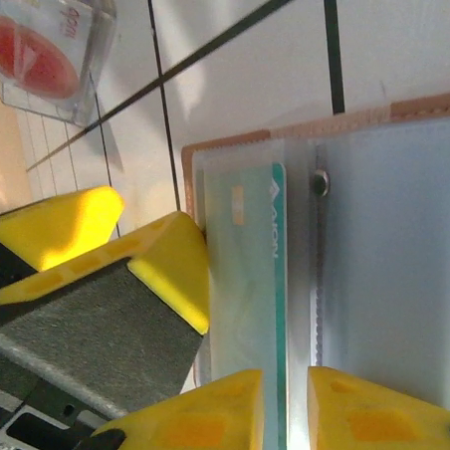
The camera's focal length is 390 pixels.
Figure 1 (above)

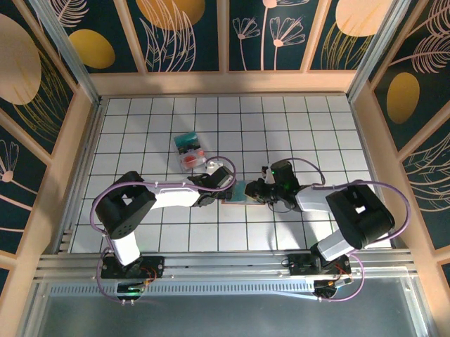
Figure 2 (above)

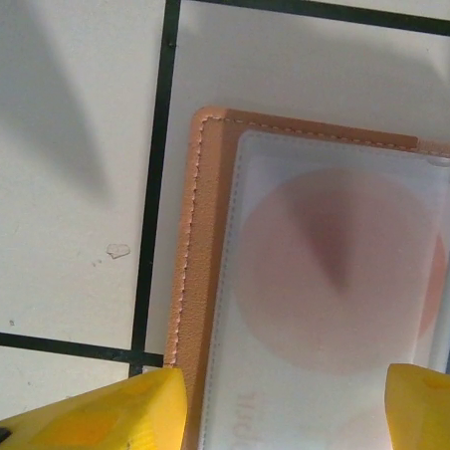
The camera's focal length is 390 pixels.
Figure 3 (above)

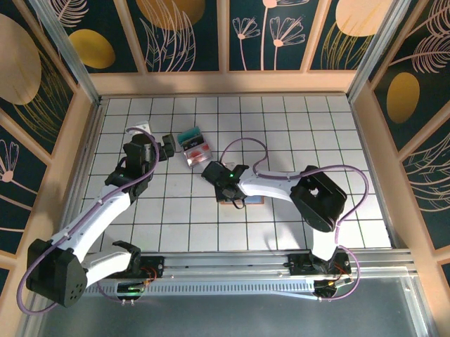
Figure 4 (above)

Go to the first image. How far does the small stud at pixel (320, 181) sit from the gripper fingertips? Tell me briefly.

The small stud at pixel (320, 181) is 5.1 cm away.

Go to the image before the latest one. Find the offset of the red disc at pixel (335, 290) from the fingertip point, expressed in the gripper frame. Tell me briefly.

Move 1.3 cm to the right, 1.5 cm up and 1.9 cm forward.

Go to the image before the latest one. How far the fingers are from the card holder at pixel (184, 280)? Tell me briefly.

Something like 3.9 cm.

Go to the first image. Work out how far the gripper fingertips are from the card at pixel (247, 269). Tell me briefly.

It's 3.5 cm.

